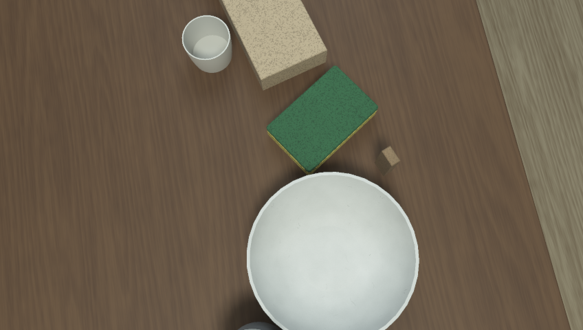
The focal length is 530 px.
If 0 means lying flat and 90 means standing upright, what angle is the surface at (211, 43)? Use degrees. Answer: 0
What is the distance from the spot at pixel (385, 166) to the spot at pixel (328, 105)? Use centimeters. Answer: 9.0
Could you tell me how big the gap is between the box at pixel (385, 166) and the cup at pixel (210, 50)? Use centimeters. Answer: 19.8
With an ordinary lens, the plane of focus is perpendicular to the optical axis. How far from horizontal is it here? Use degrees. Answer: 12
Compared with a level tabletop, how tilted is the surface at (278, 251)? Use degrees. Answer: 41
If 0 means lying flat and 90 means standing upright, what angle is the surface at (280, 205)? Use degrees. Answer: 62
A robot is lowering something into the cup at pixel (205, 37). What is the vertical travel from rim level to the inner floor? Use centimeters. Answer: 4.0
